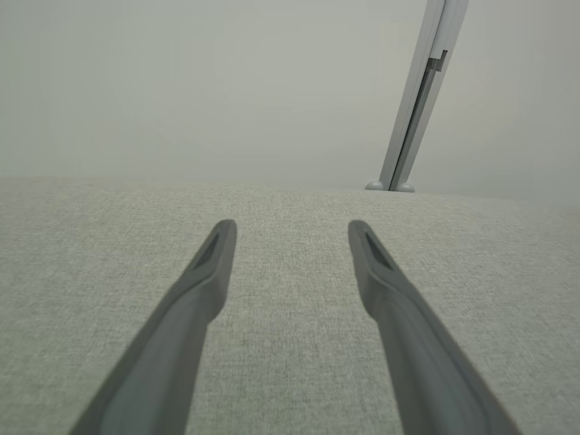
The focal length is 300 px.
What's the z-distance of the metal post located at [418, 102] from the camera? (in metres) Number only.
Answer: 0.566
Work out how far the spot at pixel [542, 403] is from the camera's viewpoint. (in metres) Number only.
Answer: 0.131
Is distance camera to the spot at pixel [40, 351] smaller than 0.3 m?
Answer: yep
Is the spot at pixel [455, 112] located more distant from the camera compared to the spot at pixel [269, 33]?
Answer: yep
The spot at pixel [399, 217] and the spot at pixel [58, 104]: how much farther off is the second one? (in metres) Number only.
Answer: 0.268
